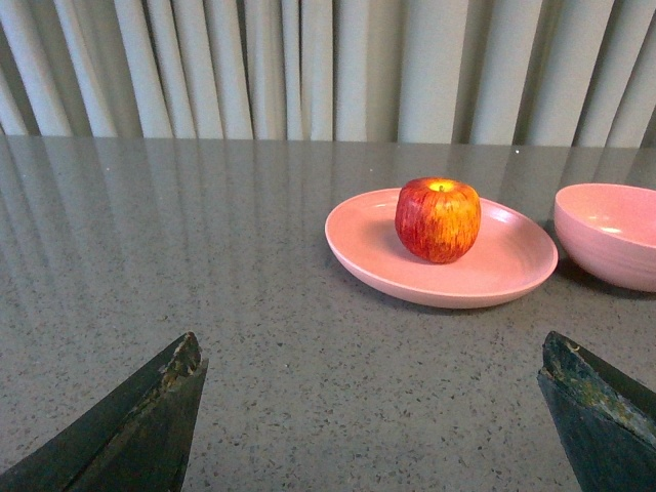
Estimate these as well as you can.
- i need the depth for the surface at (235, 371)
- Roughly 0.246 m from the viewpoint.
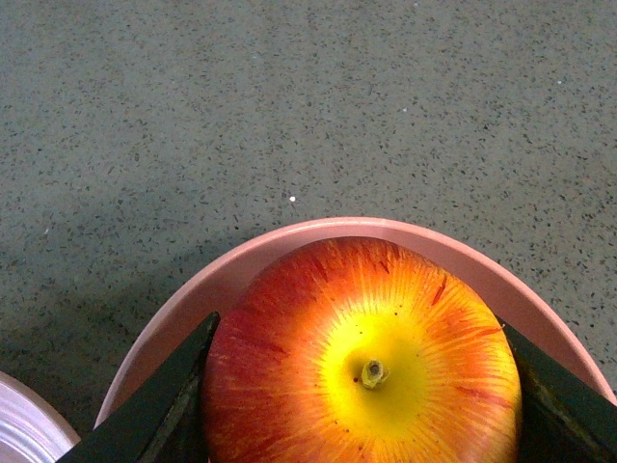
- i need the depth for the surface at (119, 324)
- Roughly 0.158 m from the viewpoint.
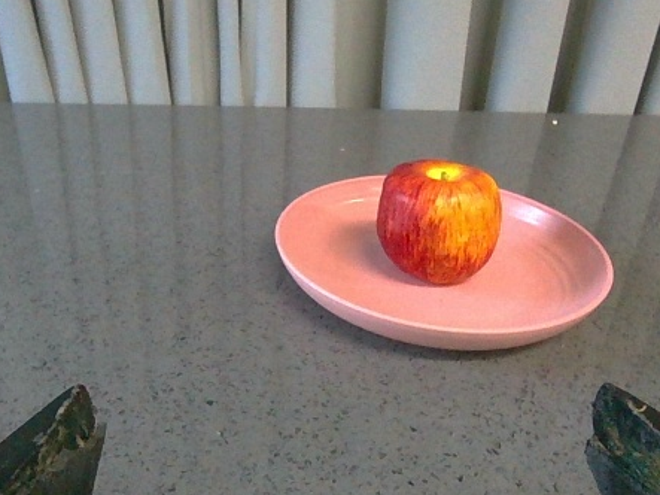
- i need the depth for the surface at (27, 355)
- Roughly 0.282 m from the viewpoint.
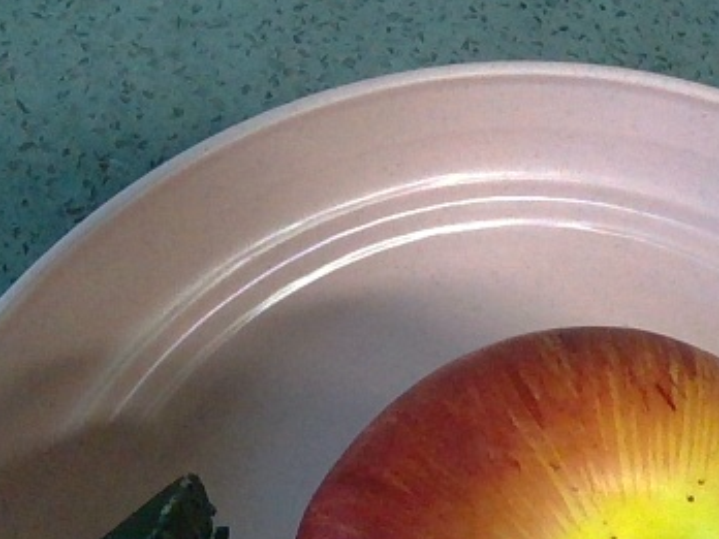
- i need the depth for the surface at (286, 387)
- Roughly 0.142 m from the viewpoint.
